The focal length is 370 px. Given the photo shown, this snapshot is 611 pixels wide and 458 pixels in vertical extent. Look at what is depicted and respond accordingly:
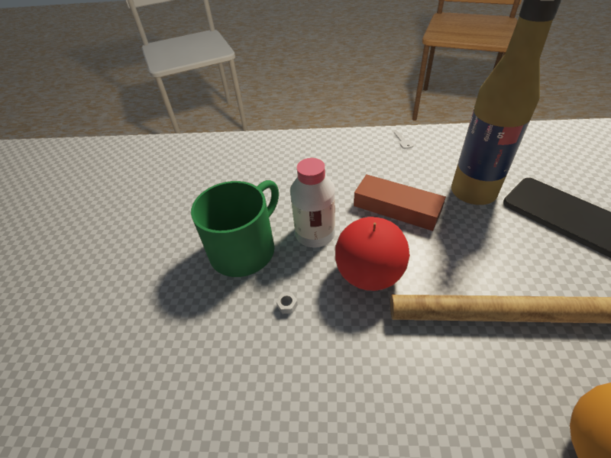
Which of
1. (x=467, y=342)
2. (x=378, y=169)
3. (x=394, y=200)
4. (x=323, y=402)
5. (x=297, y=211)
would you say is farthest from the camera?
(x=378, y=169)

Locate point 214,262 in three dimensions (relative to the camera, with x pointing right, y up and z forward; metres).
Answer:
(-0.102, -0.038, 0.421)

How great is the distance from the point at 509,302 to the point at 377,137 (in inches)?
13.18

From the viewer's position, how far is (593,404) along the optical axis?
0.868ft

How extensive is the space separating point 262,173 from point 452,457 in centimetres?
41.2

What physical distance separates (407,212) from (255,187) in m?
0.187

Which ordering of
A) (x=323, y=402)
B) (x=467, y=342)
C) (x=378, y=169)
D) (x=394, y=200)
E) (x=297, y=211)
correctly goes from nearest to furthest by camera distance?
(x=323, y=402), (x=467, y=342), (x=297, y=211), (x=394, y=200), (x=378, y=169)

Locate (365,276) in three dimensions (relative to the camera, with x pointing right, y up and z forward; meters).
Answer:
(0.059, -0.047, 0.363)

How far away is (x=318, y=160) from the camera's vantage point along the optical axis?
39.8 centimetres

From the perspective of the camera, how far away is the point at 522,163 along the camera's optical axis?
0.533 m

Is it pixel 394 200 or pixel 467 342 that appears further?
pixel 394 200

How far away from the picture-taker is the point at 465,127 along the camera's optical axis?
60.3cm

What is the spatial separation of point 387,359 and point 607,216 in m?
0.328

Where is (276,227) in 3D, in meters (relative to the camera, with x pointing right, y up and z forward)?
(-0.037, 0.001, 0.478)

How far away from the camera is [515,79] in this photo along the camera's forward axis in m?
0.370

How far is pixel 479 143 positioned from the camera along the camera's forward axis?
0.427m

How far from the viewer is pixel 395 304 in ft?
1.193

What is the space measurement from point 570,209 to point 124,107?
2747 mm

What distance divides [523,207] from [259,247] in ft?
1.084

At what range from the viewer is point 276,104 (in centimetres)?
244.7

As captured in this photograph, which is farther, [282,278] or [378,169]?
[378,169]

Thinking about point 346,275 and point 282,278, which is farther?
point 282,278

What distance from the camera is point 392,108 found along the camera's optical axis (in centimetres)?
233.1
